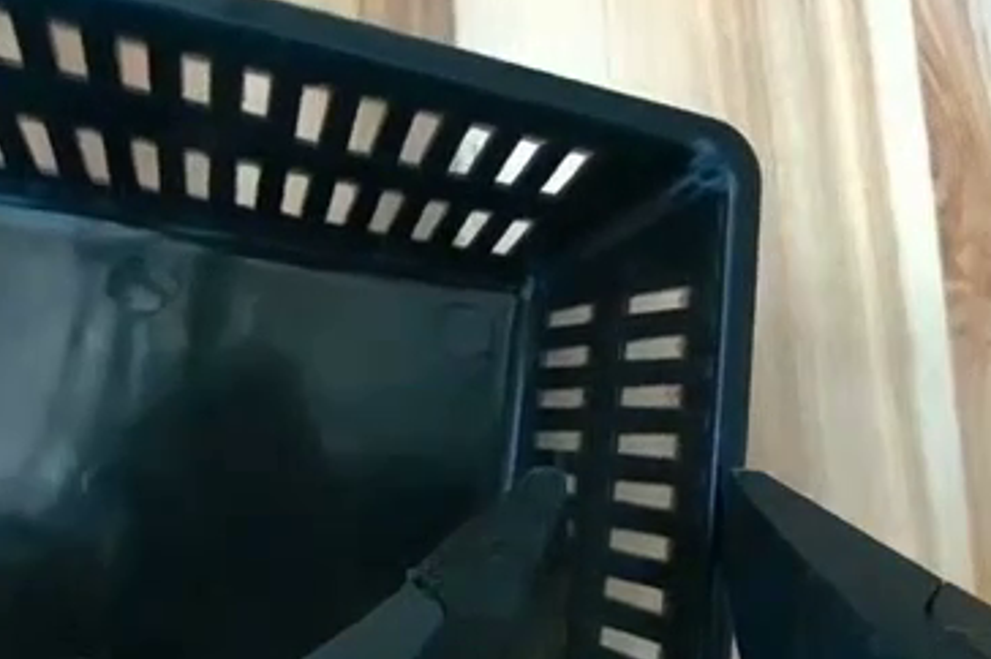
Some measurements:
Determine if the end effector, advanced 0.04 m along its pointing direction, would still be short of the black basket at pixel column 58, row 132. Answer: No
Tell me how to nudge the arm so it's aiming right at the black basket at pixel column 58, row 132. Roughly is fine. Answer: 0.08 m to the left, then 0.04 m up
